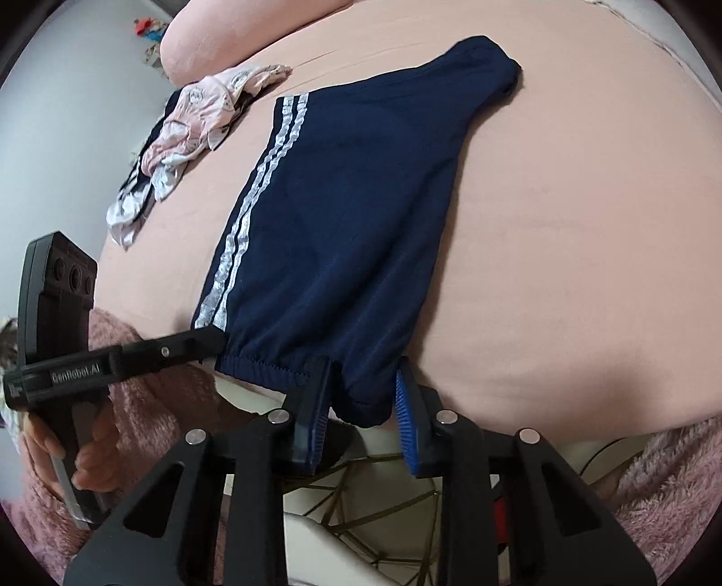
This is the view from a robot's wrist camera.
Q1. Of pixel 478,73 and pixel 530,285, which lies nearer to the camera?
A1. Pixel 530,285.

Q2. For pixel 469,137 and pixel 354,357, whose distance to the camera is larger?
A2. Pixel 469,137.

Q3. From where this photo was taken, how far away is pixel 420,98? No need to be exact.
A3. Approximately 19 cm.

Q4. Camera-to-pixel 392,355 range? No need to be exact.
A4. Approximately 13 cm.

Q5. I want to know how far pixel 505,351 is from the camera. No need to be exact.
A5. Approximately 13 cm.

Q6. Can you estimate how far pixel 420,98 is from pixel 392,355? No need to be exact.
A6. Approximately 21 cm.

